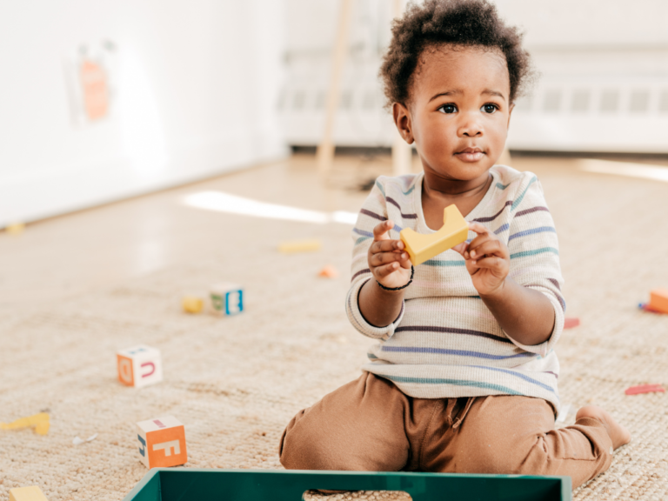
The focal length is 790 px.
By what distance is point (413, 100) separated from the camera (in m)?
0.80

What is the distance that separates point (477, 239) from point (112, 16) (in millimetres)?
2079

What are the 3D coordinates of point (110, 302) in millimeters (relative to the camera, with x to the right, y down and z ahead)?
(-416, 96, 1469)

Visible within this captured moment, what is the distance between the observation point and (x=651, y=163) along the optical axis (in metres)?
2.62

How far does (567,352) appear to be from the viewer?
1.12 meters

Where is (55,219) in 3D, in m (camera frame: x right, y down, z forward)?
(-0.81, -0.09, 2.29)

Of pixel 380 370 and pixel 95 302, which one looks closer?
pixel 380 370

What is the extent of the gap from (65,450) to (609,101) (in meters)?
2.31

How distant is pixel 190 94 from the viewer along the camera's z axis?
2.80 metres

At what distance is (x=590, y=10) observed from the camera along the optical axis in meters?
2.66

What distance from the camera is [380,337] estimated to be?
79 centimetres

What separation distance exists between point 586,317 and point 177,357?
2.11 feet

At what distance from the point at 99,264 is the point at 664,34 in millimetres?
1941

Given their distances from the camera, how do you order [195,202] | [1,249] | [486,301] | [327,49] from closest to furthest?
[486,301] → [1,249] → [195,202] → [327,49]

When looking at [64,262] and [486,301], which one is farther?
[64,262]

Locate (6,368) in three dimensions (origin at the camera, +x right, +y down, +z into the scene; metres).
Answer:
(-0.49, 0.17, 1.17)

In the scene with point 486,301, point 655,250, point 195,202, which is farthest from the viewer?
point 195,202

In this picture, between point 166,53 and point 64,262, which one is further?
point 166,53

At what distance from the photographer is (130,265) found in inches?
68.8

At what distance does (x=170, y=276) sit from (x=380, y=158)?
4.88 ft

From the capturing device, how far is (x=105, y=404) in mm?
1023

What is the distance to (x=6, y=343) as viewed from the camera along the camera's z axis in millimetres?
1281

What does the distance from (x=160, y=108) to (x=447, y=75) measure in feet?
6.79
